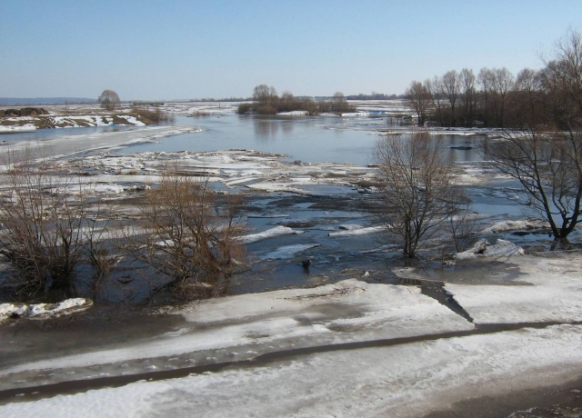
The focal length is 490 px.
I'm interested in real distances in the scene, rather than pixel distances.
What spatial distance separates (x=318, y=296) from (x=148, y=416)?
496cm

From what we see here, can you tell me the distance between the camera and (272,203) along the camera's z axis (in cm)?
2070

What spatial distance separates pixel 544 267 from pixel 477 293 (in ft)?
9.87

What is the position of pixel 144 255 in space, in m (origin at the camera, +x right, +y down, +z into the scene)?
(-3.36, 1.07, 11.10)

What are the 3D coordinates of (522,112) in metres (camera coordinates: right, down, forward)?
(7.81, -3.27, 16.38)

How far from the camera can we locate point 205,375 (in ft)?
24.2

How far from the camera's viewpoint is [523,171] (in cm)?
1606

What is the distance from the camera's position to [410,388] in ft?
22.9

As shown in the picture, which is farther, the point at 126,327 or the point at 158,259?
the point at 158,259

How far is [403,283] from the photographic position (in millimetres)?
11500

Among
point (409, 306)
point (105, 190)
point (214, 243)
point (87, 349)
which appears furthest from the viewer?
point (105, 190)

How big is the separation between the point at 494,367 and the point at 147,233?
7.88 m

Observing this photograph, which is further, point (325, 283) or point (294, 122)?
point (294, 122)

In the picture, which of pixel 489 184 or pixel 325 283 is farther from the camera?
pixel 489 184

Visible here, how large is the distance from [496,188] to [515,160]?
8.88m

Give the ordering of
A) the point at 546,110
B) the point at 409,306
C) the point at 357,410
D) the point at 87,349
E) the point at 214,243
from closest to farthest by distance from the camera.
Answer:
the point at 357,410 < the point at 87,349 < the point at 409,306 < the point at 214,243 < the point at 546,110

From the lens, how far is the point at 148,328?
9.22 m

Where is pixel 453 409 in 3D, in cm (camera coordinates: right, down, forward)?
(216, 267, 647)

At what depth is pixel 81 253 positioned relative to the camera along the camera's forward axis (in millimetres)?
12336

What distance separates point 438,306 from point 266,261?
16.9ft

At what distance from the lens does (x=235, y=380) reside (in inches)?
285

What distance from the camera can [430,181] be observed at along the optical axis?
13.5 m

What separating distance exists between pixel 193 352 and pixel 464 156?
3098 cm
